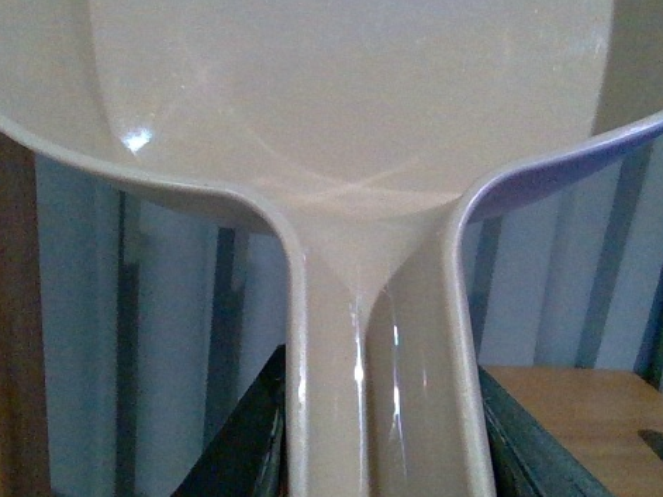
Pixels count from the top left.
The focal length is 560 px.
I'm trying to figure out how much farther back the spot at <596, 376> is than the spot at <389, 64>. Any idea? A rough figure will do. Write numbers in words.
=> Sixty-seven centimetres
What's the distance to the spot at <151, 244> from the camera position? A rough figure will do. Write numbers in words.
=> Seventy-two centimetres
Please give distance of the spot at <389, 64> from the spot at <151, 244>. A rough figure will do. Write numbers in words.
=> Fifty-nine centimetres
